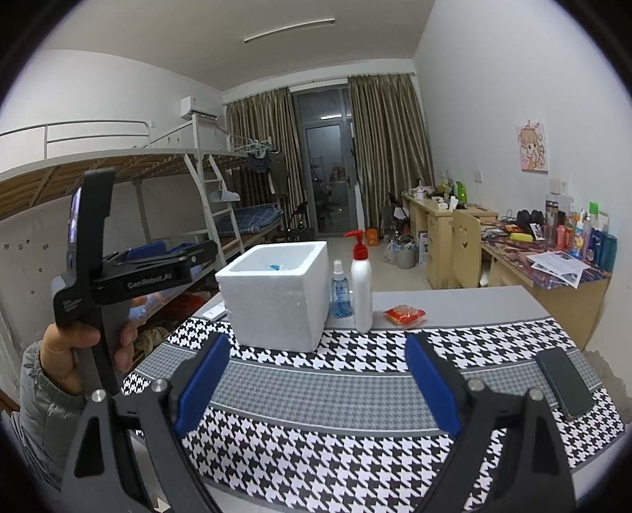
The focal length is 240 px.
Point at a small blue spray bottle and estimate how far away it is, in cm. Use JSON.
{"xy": [341, 293], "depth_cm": 51.2}
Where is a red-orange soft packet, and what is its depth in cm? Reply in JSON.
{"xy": [405, 315], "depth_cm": 46.0}
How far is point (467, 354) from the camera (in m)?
0.35
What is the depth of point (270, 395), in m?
0.34
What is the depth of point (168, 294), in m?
1.29
